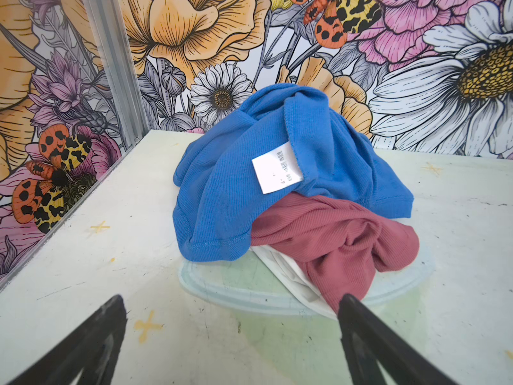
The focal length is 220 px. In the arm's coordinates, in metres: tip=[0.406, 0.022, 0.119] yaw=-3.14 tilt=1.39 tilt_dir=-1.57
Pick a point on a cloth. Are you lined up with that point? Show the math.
Cloth: at (286, 113)
Spot straight below the gripper: (231, 383)
Offset right in the picture: about 0.041 m
Offset up in the picture: about 0.115 m
Picture right, in the arm's axes = (cos(yaw), sin(yaw)) = (cos(-3.14), sin(-3.14)) = (-1.000, -0.002)
Picture up, in the arm's axes = (-sin(yaw), cos(yaw)) = (0.002, -1.000)
Move = offset right * picture right + offset up * picture up = 0.041 * (-1.000, -0.002) + 0.115 * (0.002, -1.000) = (-0.041, -0.115) m
Target = tip + move = (0.406, 0.022) + (-0.041, -0.115) = (0.365, -0.093) m
Distance to move = sqrt((-0.041)^2 + (-0.115)^2) = 0.122 m
Lined up (within 0.02 m)? 0.122 >= 0.02, so no
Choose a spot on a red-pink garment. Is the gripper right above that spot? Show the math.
Red-pink garment: at (340, 241)
Spot straight below the gripper: (231, 383)
Offset right in the picture: about 0.093 m
Offset up in the picture: about 0.075 m
Picture right, in the arm's axes = (cos(yaw), sin(yaw)) = (cos(-3.14), sin(-3.14)) = (-1.000, -0.002)
Picture up, in the arm's axes = (-sin(yaw), cos(yaw)) = (0.002, -1.000)
Move = offset right * picture right + offset up * picture up = 0.093 * (-1.000, -0.002) + 0.075 * (0.002, -1.000) = (-0.093, -0.075) m
Target = tip + move = (0.406, 0.022) + (-0.093, -0.075) = (0.313, -0.053) m
Distance to move = sqrt((-0.093)^2 + (-0.075)^2) = 0.119 m
Lined up (within 0.02 m)? 0.119 >= 0.02, so no
